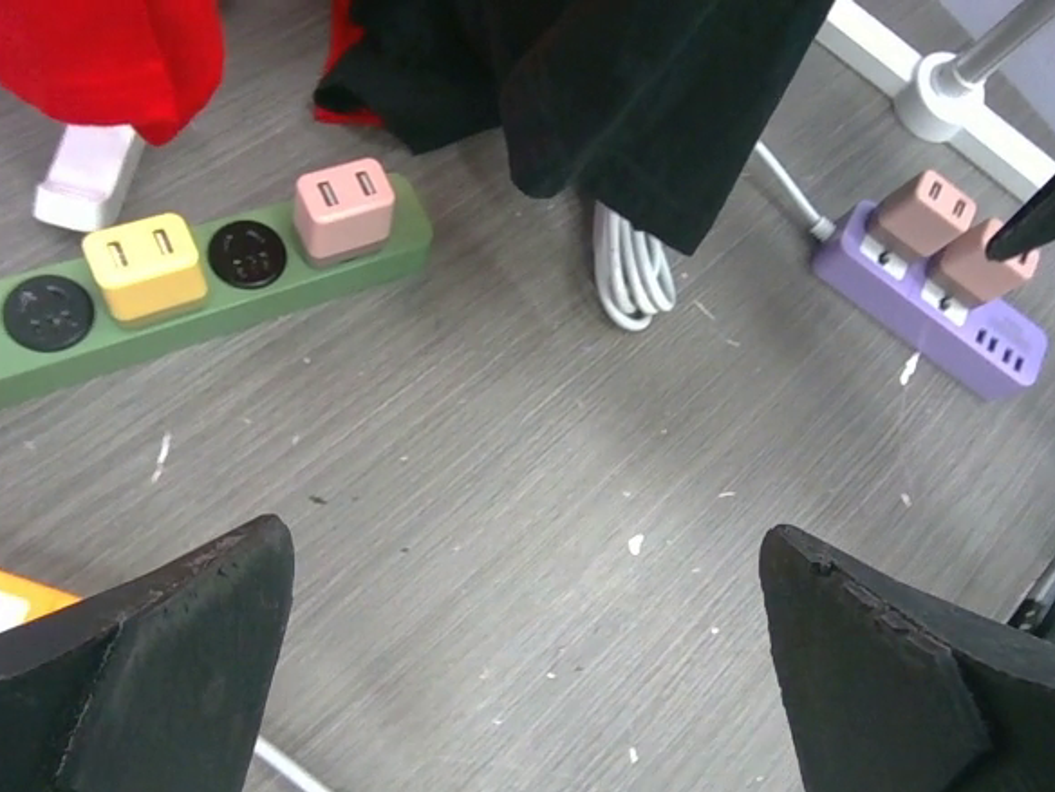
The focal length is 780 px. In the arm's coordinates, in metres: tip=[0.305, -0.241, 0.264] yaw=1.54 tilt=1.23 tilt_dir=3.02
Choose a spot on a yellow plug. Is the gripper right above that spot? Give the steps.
Yellow plug: pixel (140, 254)
Spot straight below the gripper: (395, 644)
Error right in the picture ≈ -0.120 m
Error up in the picture ≈ 0.140 m
Picture right, in the arm's axes = (cos(yaw), sin(yaw)) = (cos(1.54), sin(1.54)) = (0.031, 1.000)
Picture up, in the arm's axes = (-sin(yaw), cos(yaw)) = (-1.000, 0.031)
Move = error right * picture right + error up * picture up = -0.120 * (0.031, 1.000) + 0.140 * (-1.000, 0.031) = (-0.144, -0.116) m
New position = tip + move = (0.305, -0.241) + (-0.144, -0.116) = (0.161, -0.357) m
Distance to move = sqrt((-0.144)^2 + (-0.116)^2) = 0.185 m
Lined up (within 0.02 m)? 0.185 >= 0.02, so no
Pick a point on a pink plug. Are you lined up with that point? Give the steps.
Pink plug: pixel (974, 279)
Spot straight below the gripper: (395, 644)
Error right in the picture ≈ 0.329 m
Error up in the picture ≈ 0.219 m
Picture right, in the arm's axes = (cos(yaw), sin(yaw)) = (cos(1.54), sin(1.54)) = (0.031, 1.000)
Picture up, in the arm's axes = (-sin(yaw), cos(yaw)) = (-1.000, 0.031)
Move = error right * picture right + error up * picture up = 0.329 * (0.031, 1.000) + 0.219 * (-1.000, 0.031) = (-0.209, 0.336) m
New position = tip + move = (0.305, -0.241) + (-0.209, 0.336) = (0.096, 0.095) m
Distance to move = sqrt((-0.209)^2 + 0.336^2) = 0.396 m
Lined up (within 0.02 m)? 0.396 >= 0.02, so no
